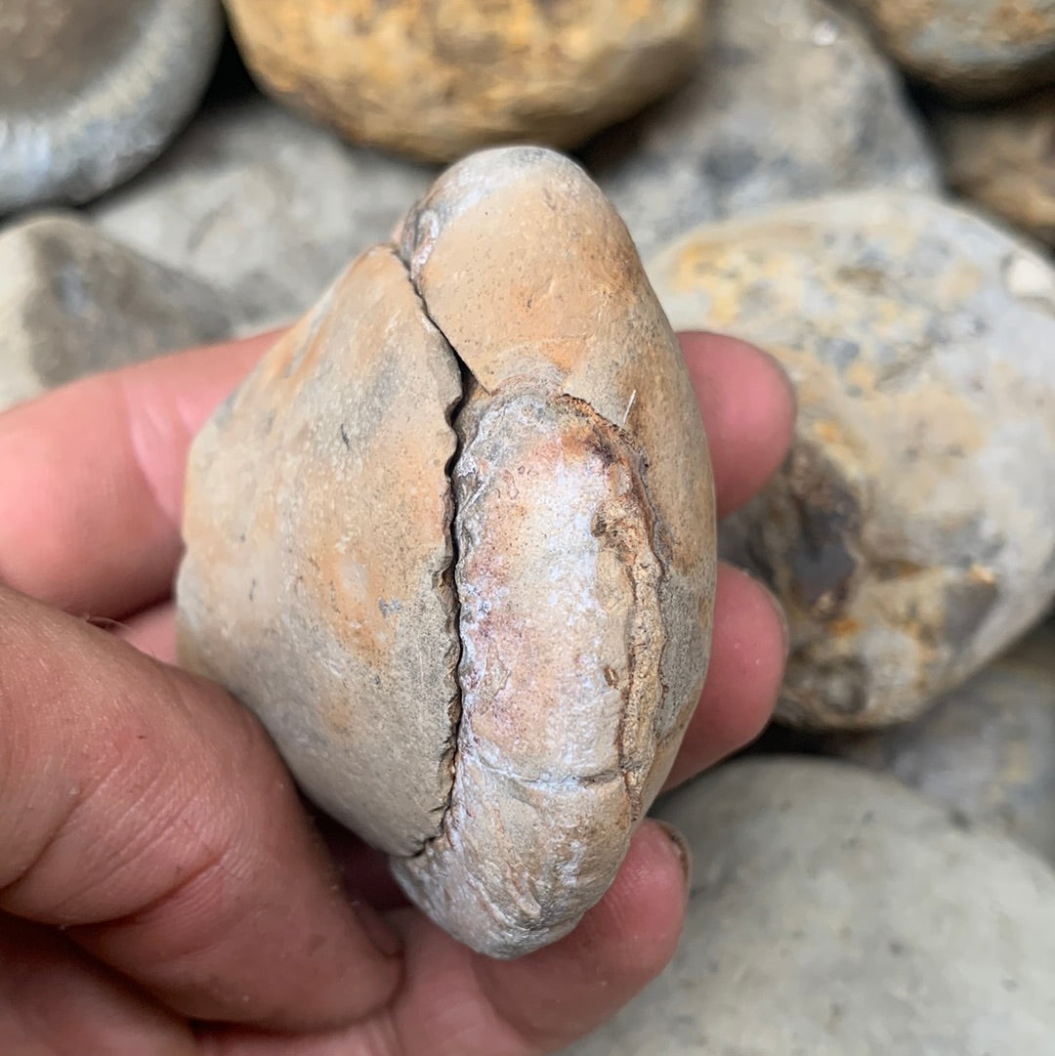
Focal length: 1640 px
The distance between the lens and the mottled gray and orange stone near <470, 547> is 16.0 cm.
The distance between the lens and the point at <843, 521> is 22.5 cm.
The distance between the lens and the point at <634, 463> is 16.0 cm.
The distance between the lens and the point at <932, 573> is 23.1 cm.
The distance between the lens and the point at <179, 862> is 17.8 cm.
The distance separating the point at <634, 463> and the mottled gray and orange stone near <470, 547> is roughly 1.8 cm.
